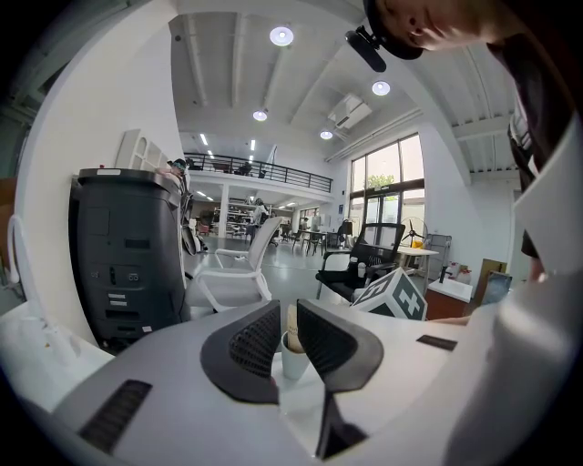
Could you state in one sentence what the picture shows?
The picture shows a wide-angle view from a gripper with two dark fingers in a spacious, modern workspace.
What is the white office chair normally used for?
It is normally used for sitting, typically while working at a desk.
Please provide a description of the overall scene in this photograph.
The photograph shows a bright, high-ceilinged indoor workspace with white walls, large windows and an upper level behind a dark railing. Office chairs, tables and a large dark bin-like container stand around the room, and part of a person's face is visible at the top right. In the foreground, two dark gripper fingers are positioned around a small pale cup.
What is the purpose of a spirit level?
A spirit level is used to check whether a surface is horizontal or vertical.
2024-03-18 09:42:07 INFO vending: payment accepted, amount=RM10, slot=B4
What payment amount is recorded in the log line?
The amount is RM10.
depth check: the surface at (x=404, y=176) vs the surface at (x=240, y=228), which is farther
surface at (x=240, y=228)
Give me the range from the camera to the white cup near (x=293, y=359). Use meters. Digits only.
0.23
